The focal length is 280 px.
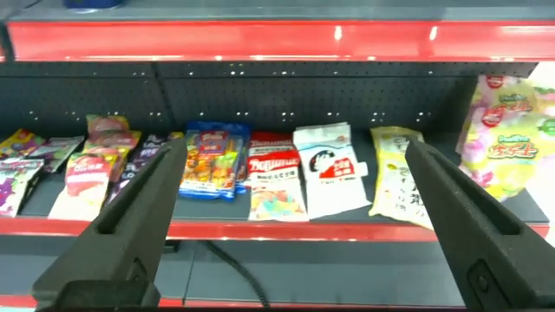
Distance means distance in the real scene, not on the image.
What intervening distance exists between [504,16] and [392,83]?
386 millimetres

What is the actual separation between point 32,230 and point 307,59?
69.2cm

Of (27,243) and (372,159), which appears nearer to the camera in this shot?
(372,159)

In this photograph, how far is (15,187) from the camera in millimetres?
642

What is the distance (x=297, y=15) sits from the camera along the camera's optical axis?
0.297 meters

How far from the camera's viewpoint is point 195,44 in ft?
1.001

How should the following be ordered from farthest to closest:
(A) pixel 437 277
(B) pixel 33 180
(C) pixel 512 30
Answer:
1. (A) pixel 437 277
2. (B) pixel 33 180
3. (C) pixel 512 30

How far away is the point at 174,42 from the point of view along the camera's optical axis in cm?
30.6

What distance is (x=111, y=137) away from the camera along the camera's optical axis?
742 mm

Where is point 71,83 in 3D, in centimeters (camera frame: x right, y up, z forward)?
(-49.5, 19.1, 68.7)

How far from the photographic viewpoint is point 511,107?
0.633m

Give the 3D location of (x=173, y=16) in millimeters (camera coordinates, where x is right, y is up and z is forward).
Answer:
(-109, 154, 300)

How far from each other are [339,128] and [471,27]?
1.339ft

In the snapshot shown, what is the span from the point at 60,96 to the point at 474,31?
2.816 feet

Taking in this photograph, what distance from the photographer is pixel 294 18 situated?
0.295m

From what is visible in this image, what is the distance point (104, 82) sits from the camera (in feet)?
2.240

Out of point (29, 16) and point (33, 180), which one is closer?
point (29, 16)

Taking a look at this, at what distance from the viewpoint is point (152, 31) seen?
0.303 metres

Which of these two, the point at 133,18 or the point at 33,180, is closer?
the point at 133,18

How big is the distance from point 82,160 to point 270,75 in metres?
0.479

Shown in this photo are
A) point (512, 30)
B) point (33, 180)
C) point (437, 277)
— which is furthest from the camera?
point (437, 277)

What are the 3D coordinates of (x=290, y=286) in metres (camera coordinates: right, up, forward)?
(0.043, -0.382, 0.877)

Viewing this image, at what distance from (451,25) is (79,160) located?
0.749 metres
